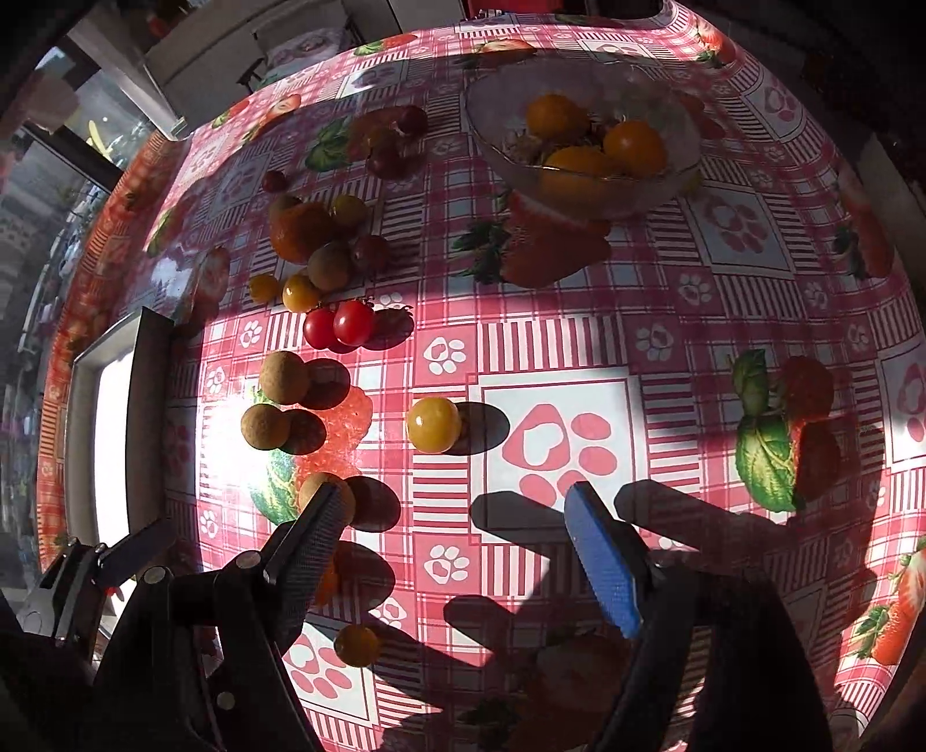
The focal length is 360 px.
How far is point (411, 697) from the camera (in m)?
0.131
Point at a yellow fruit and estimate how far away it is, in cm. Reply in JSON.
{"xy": [265, 286], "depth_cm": 18.9}
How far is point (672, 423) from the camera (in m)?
0.134
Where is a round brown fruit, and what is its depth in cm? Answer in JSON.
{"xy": [284, 374], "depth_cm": 15.8}
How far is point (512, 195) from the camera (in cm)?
17.7
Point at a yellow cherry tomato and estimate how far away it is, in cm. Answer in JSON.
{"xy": [432, 421], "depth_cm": 13.9}
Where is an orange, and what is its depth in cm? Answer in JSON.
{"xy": [554, 118], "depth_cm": 15.2}
